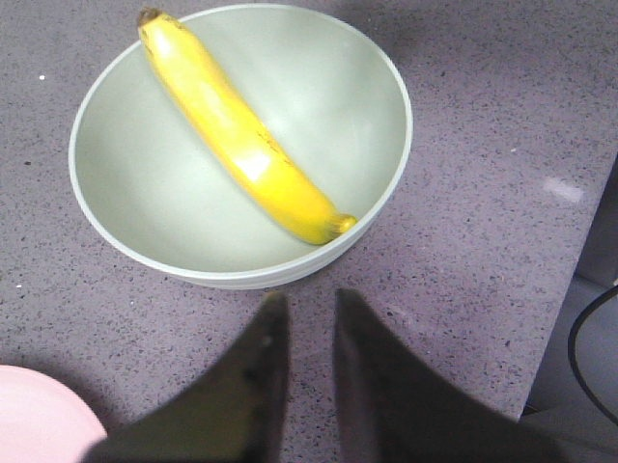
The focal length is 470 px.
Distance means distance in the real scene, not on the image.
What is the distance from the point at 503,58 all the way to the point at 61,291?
38.9 centimetres

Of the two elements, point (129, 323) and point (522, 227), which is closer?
point (129, 323)

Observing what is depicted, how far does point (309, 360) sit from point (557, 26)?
0.360m

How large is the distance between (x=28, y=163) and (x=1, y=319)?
0.124 metres

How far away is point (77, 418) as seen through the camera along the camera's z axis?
0.872 ft

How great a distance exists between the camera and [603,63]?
40.2 cm

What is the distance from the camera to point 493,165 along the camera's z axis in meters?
0.359

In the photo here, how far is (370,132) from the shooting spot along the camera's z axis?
1.027 ft

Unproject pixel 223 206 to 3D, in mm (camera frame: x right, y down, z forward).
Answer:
(-61, -4, 336)

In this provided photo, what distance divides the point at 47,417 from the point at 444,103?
0.350 m

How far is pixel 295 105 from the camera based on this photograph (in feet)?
1.179

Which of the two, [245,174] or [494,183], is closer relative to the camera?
[245,174]

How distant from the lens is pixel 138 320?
312mm

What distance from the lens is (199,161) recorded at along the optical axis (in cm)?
34.9

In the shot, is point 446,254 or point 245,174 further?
point 446,254

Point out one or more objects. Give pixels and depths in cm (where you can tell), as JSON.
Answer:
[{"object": "black cable", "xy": [573, 355]}, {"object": "pink plate", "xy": [39, 424], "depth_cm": 27.6}, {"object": "yellow banana", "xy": [242, 145], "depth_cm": 30.4}]

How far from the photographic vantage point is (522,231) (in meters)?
0.333

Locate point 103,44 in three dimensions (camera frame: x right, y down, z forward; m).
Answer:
(-0.186, -0.151, 0.433)
